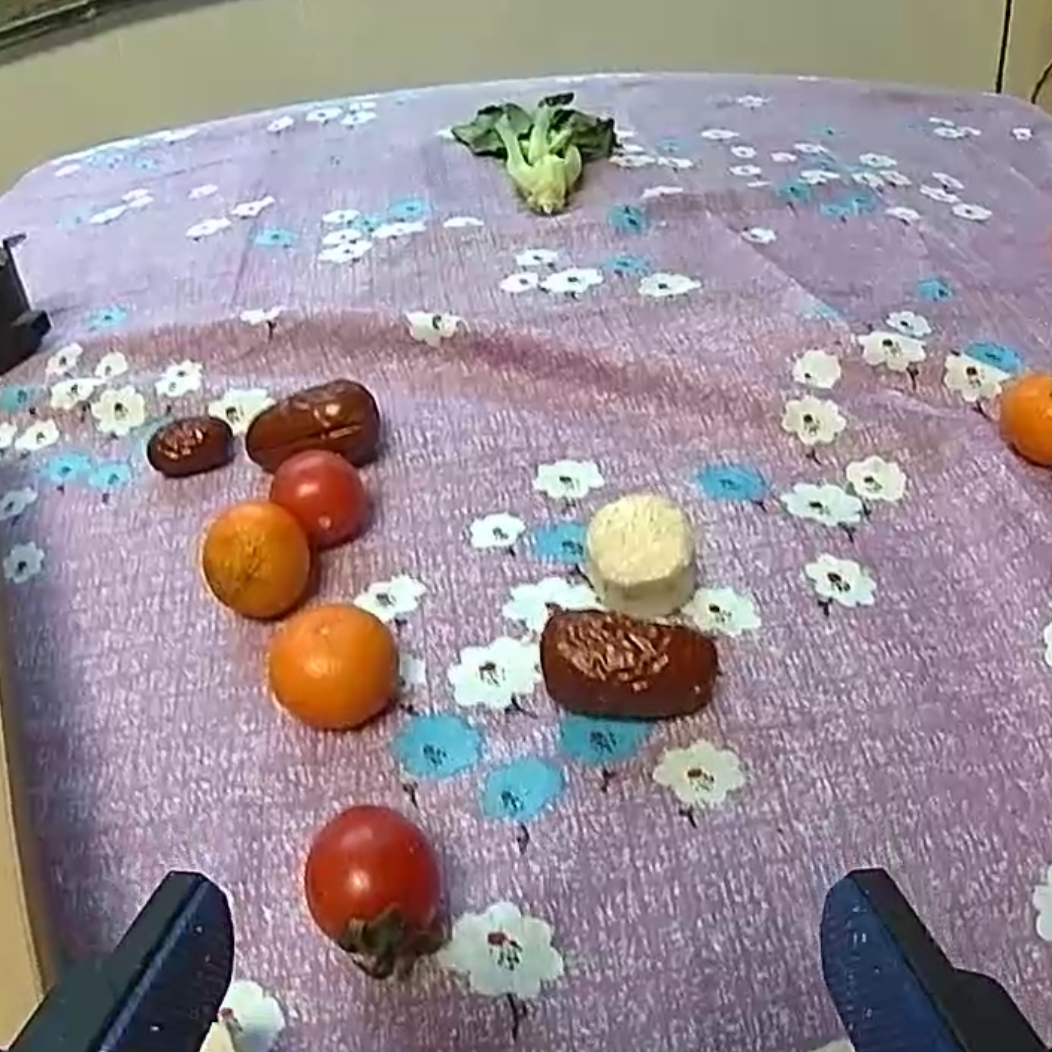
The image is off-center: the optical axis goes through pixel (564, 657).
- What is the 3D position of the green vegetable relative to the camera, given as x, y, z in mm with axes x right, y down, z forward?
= (15, -295, 490)
